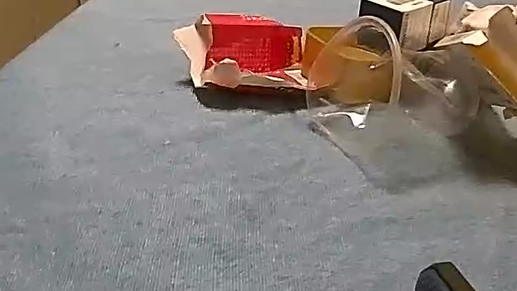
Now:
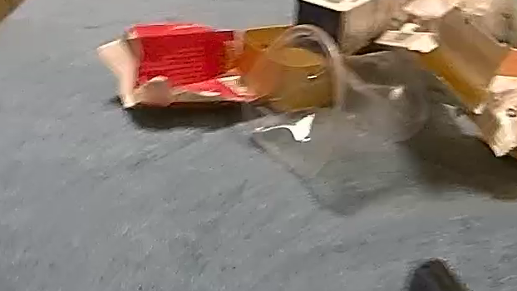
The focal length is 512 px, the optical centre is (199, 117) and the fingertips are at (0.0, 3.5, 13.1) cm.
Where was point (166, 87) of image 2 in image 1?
[235, 69]
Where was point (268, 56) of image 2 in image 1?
[331, 49]
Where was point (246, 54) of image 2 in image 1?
[310, 49]
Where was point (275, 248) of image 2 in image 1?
[328, 216]
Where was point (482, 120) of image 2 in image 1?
out of view
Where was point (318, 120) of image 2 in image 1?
[375, 110]
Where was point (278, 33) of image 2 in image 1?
[342, 27]
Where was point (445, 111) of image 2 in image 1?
[495, 114]
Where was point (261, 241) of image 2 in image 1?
[315, 209]
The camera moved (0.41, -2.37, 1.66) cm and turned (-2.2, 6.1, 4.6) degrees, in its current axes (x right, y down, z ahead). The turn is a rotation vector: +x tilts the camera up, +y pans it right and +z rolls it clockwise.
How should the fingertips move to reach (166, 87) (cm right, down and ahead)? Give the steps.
Match in image 1: (235, 69)
Lens distortion: small
Without the rotation = (235, 69) rotated by (2.2, -6.1, -4.6) degrees = (176, 49)
Disparity in y = 49 - 87 = -38 px
Pixels from centre = 49 - 117 = -68 px
Depth = (focal length * move down - pixels from centre * move ahead) / disparity = (512 * (-2.37) - (-68) * 1.66) / (-38) = (-1213.44 - (-112.88)) / (-38) = -1100.56 / (-38) = 29.0 cm
Right of the camera = (x - centre x) * depth / focal length = (166 - 199) * 29.0 / 512 = -1.9 cm
Down from the camera = (y - centre y) * depth / focal length = (87 - 117) * 29.0 / 512 = -1.7 cm
From the fingertips = (right, down, depth) - fingertips = (-1.9, -1.7, 29.0) - (0.0, 3.5, 13.1) = (-1.9, -5.2, 15.9) cm
Between the fingers? no
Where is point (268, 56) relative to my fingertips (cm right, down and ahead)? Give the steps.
Match in image 1: (331, 49)
Lens distortion: small
Without the rotation = (331, 49) rotated by (2.2, -6.1, -4.6) degrees = (268, 22)
Disparity in y = 22 - 56 = -34 px
Pixels from centre = 22 - 117 = -95 px
Depth = (focal length * move down - pixels from centre * move ahead) / disparity = (512 * (-2.37) - (-95) * 1.66) / (-34) = (-1213.44 - (-157.7)) / (-34) = -1055.74 / (-34) = 31.1 cm
Right of the camera = (x - centre x) * depth / focal length = (268 - 199) * 31.1 / 512 = 4.2 cm
Down from the camera = (y - centre y) * depth / focal length = (56 - 117) * 31.1 / 512 = -3.7 cm
From the fingertips = (right, down, depth) - fingertips = (4.2, -3.7, 31.1) - (0.0, 3.5, 13.1) = (4.2, -7.2, 18.0) cm
Between the fingers? no
